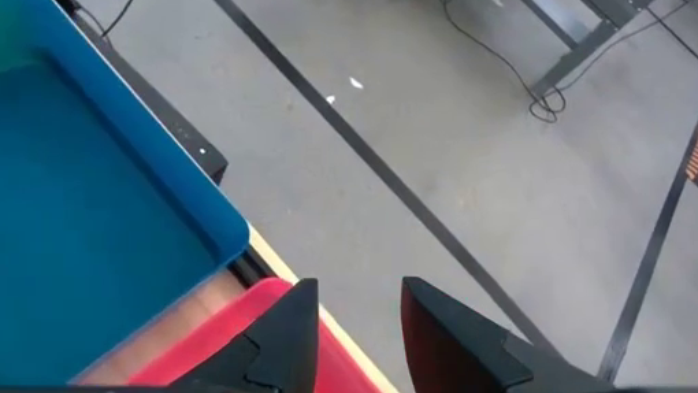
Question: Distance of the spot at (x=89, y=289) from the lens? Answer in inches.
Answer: Roughly 11.4 inches.

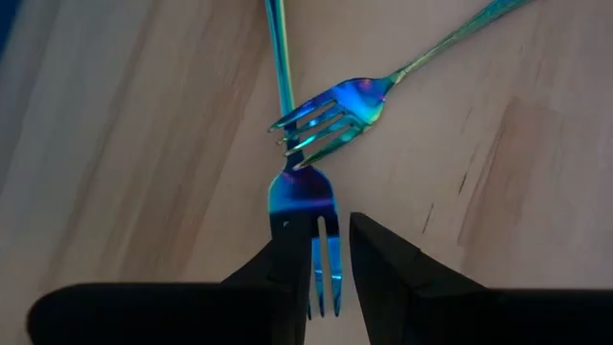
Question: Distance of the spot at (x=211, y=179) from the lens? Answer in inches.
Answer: Roughly 5.2 inches.

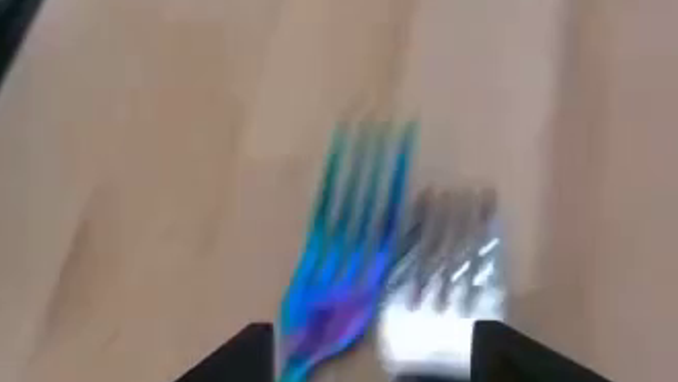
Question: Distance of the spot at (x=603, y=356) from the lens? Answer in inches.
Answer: Roughly 6.0 inches.

